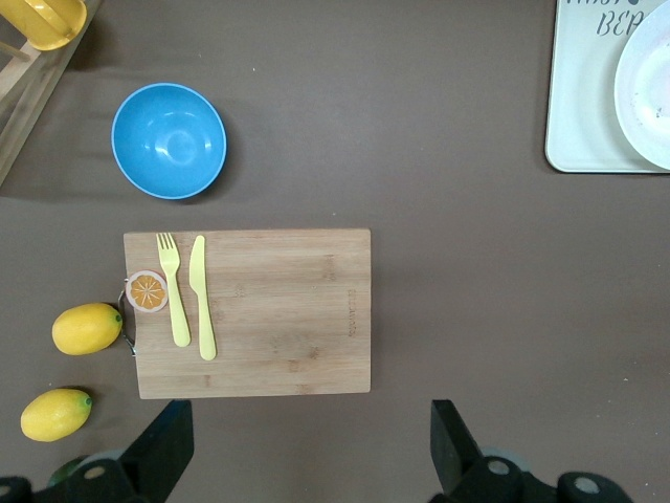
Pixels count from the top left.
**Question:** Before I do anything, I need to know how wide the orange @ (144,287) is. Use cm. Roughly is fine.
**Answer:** 6 cm

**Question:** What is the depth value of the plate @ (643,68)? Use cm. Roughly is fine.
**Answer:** 55 cm

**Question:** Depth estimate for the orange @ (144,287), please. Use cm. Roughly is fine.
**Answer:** 55 cm

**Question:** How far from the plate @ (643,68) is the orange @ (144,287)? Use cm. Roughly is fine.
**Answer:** 74 cm

